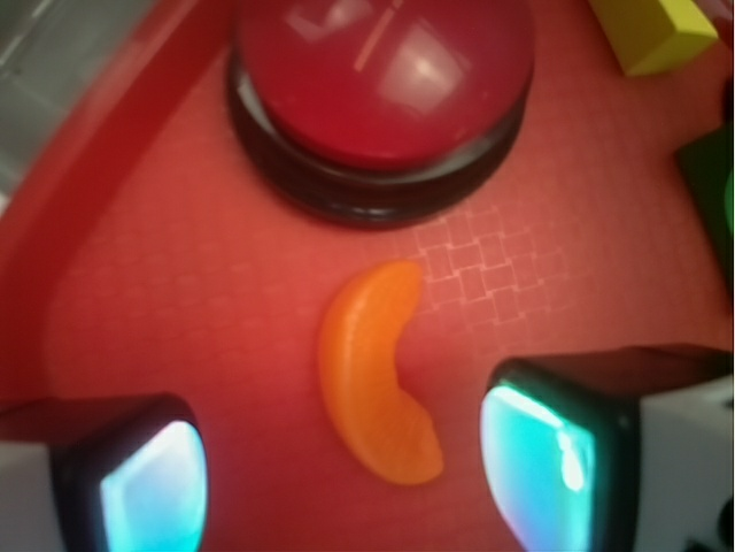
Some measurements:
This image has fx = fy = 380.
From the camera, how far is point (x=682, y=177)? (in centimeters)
12 centimeters

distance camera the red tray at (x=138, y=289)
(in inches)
4 inches

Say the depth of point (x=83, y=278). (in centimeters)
11 centimeters

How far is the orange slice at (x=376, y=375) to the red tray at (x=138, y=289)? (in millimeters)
73 millimeters

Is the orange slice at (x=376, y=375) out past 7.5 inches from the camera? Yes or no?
No

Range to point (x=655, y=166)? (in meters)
0.12 meters

